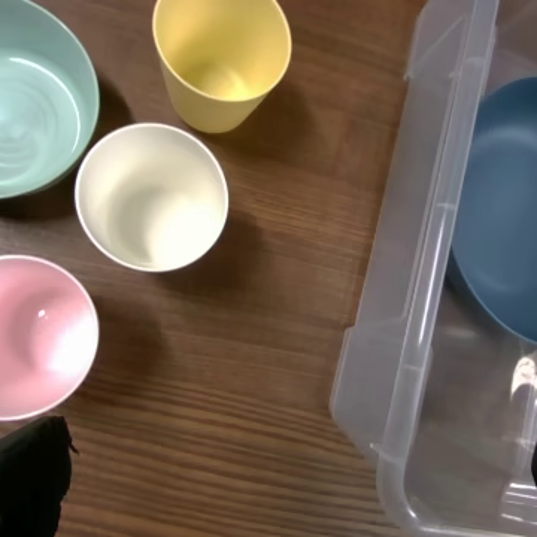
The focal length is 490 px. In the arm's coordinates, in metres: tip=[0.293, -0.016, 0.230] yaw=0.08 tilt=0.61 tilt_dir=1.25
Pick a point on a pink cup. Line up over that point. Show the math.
Pink cup: at (11, 322)
Spot straight below the gripper: (209, 352)
Offset right in the picture ≈ -0.121 m
Offset up in the picture ≈ 0.020 m
Picture right, in the arm's axes = (cos(yaw), sin(yaw)) = (cos(0.08), sin(0.08)) = (0.997, 0.080)
Picture up, in the arm's axes = (-sin(yaw), cos(yaw)) = (-0.080, 0.997)
Move = offset right × picture right + offset up × picture up = -0.121 × (0.997, 0.080) + 0.020 × (-0.080, 0.997) = (-0.122, 0.010) m
Goal = tip + move = (0.293, -0.016) + (-0.122, 0.010) = (0.171, -0.006) m
Length of the move = √((-0.122)² + 0.010²) = 0.122 m
Lined up before moving (within 0.02 m)? 0.122 ≥ 0.02, so no
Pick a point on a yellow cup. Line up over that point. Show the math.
Yellow cup: at (223, 38)
Spot straight below the gripper: (209, 352)
Offset right in the picture ≈ 0.001 m
Offset up in the picture ≈ 0.210 m
Picture right, in the arm's axes = (cos(yaw), sin(yaw)) = (cos(0.08), sin(0.08)) = (0.997, 0.080)
Picture up, in the arm's axes = (-sin(yaw), cos(yaw)) = (-0.080, 0.997)
Move = offset right × picture right + offset up × picture up = 0.001 × (0.997, 0.080) + 0.210 × (-0.080, 0.997) = (-0.016, 0.209) m
Goal = tip + move = (0.293, -0.016) + (-0.016, 0.209) = (0.277, 0.193) m
Length of the move = √((-0.016)² + 0.209²) = 0.210 m
Lined up before moving (within 0.02 m)? 0.210 ≥ 0.02, so no
